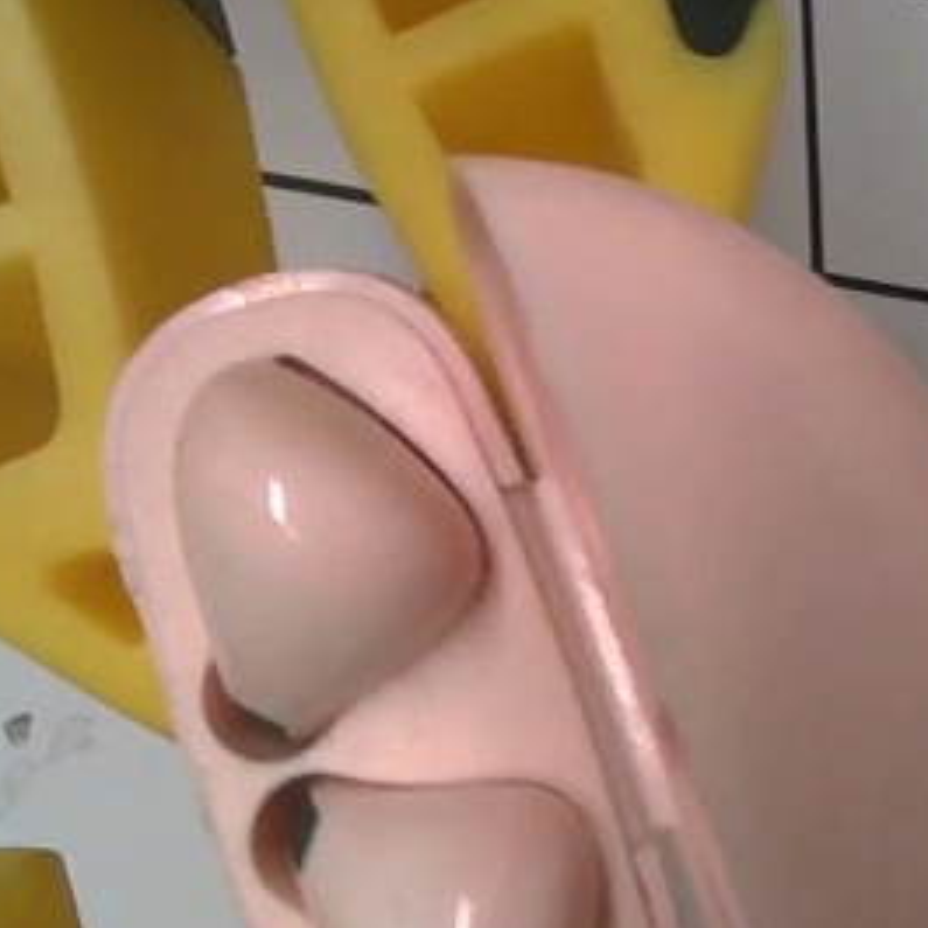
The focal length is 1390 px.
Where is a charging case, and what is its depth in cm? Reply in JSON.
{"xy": [740, 639], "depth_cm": 5.3}
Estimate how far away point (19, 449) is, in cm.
8.3
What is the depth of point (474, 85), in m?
0.076
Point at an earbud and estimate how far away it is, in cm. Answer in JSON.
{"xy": [337, 558], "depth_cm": 6.1}
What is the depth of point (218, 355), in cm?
7.1
